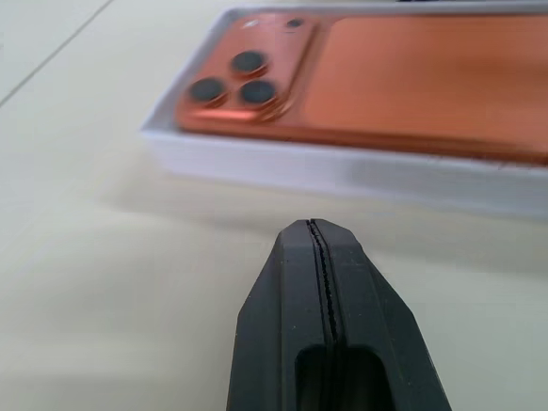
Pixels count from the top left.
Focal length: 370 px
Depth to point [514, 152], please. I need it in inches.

3.9in

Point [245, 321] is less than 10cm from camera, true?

Yes

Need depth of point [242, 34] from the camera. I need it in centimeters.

15.5cm

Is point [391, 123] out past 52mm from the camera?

Yes

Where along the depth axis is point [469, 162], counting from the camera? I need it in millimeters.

102mm

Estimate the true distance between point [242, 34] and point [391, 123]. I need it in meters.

0.080m

